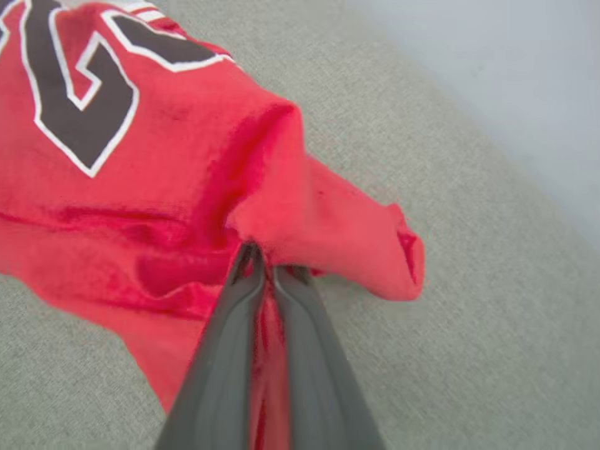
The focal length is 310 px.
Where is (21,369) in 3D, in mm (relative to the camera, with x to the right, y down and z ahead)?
(-153, 80, 147)

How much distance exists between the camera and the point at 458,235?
0.232 metres

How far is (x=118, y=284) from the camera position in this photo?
137 millimetres

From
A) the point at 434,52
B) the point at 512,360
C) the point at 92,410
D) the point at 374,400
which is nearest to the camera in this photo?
the point at 92,410

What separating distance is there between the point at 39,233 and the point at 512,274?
300 millimetres

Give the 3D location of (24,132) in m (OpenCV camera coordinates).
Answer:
(-0.119, -0.040, 0.116)

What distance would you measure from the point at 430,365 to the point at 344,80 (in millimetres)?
215

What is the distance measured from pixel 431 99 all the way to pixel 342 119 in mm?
96

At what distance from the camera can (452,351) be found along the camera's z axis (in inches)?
8.04

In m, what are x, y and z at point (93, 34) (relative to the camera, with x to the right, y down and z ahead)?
(-0.077, -0.072, 0.104)

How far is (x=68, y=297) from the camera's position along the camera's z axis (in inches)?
5.51

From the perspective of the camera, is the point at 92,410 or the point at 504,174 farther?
the point at 504,174

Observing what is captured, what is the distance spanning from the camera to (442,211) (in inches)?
9.23

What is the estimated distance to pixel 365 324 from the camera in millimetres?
193

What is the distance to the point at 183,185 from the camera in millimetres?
116

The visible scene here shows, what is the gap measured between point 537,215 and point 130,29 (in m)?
0.309

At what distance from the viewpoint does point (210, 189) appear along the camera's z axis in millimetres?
116

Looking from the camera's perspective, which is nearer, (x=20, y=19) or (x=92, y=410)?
(x=20, y=19)

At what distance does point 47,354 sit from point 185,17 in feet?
0.828

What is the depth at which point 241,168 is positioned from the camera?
0.377 ft

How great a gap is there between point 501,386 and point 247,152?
0.724 ft

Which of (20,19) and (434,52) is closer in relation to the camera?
(20,19)

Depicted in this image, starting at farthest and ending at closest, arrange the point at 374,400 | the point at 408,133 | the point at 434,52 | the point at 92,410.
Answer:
1. the point at 434,52
2. the point at 408,133
3. the point at 374,400
4. the point at 92,410
